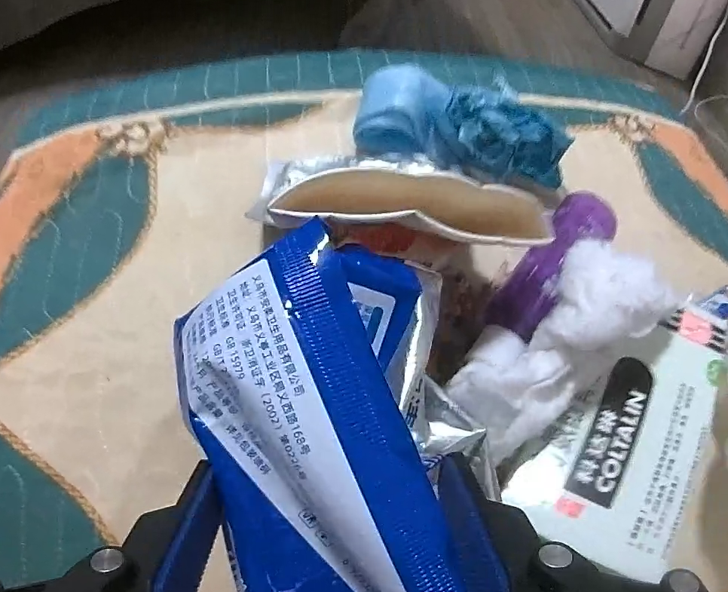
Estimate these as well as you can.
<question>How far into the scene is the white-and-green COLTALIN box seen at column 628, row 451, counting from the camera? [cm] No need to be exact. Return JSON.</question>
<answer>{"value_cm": 14}</answer>
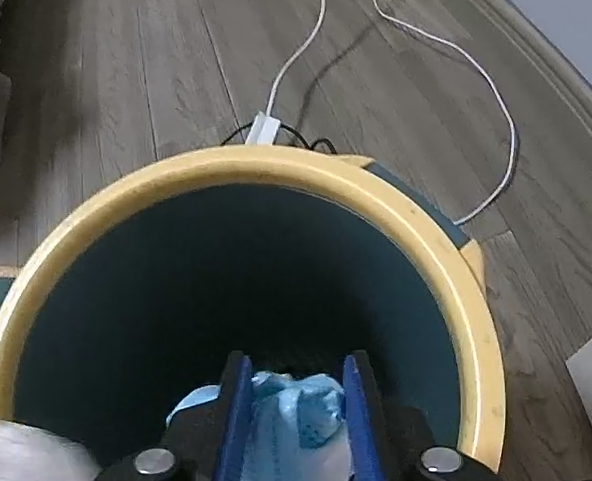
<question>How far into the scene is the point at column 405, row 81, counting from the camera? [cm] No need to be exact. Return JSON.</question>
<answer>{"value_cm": 61}</answer>
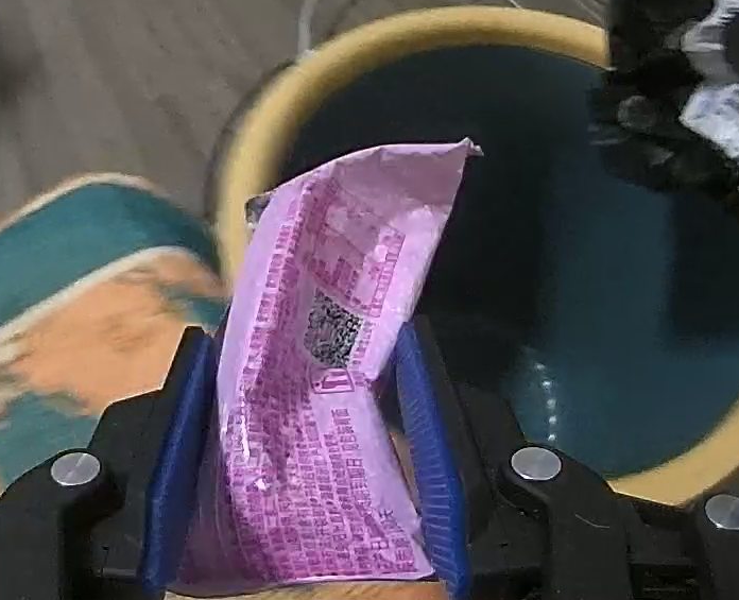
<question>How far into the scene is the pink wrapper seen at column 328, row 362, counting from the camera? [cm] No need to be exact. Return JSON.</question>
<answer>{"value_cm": 12}</answer>
